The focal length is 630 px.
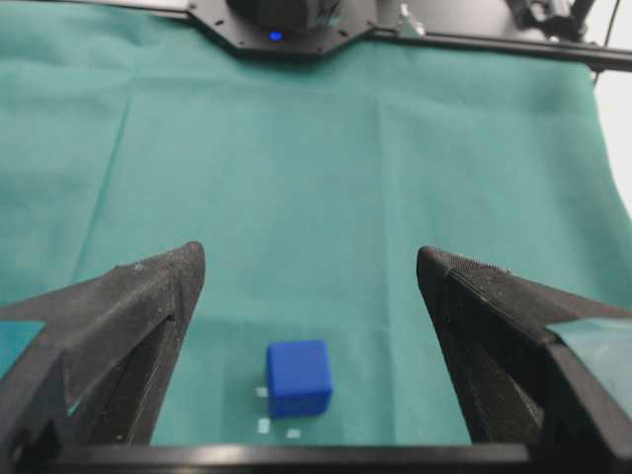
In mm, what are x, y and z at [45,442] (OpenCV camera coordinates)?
(-35, 29, 85)

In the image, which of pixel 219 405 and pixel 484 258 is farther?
pixel 484 258

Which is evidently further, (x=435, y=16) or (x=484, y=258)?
(x=435, y=16)

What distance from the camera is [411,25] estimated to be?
0.659 meters

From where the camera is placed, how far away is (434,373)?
448 millimetres

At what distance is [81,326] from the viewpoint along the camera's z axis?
98mm

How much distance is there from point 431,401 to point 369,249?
5.18 inches

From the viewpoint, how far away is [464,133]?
23.67 inches

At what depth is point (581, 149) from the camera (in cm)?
60.4

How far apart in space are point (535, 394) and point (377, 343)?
36.1 cm

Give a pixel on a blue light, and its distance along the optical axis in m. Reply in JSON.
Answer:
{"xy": [275, 37], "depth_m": 0.630}

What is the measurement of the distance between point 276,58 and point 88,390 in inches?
22.54

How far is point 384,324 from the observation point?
0.468 metres

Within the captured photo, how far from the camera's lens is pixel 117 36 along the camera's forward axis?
2.081 ft

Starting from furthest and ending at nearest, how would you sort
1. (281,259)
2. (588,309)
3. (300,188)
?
(300,188)
(281,259)
(588,309)

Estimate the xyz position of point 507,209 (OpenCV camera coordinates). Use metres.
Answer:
(0.177, -0.021, 0.549)

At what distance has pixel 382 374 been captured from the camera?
0.444 m

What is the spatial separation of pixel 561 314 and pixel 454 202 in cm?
45.1

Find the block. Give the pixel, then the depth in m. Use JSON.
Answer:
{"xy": [298, 377], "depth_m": 0.394}
